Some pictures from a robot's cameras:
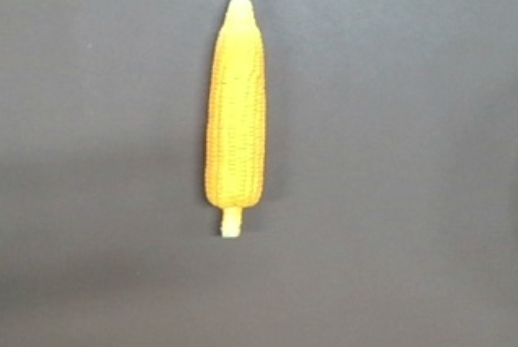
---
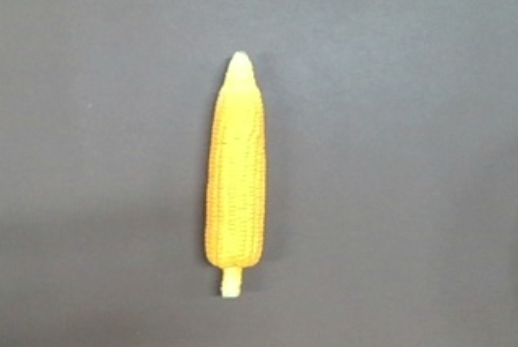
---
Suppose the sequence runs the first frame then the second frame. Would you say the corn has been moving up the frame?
no
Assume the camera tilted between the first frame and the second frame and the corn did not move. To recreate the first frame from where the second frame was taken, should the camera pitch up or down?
down
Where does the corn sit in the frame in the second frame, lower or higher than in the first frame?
lower
